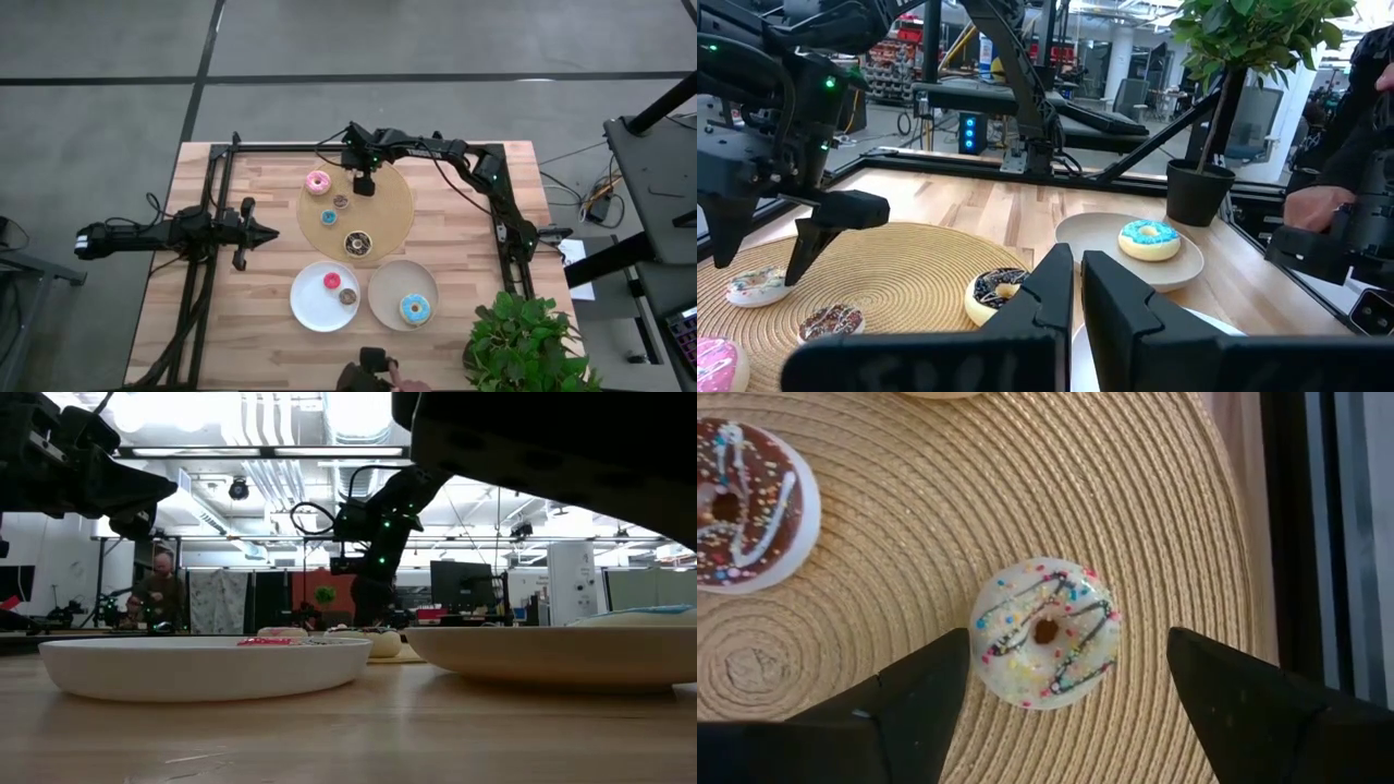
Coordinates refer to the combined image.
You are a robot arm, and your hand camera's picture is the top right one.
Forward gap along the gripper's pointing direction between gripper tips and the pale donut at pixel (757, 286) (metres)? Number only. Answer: 0.189
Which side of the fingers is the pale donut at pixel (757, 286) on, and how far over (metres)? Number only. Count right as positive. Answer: -0.291
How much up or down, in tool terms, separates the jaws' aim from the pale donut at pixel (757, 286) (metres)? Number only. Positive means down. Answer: +0.138
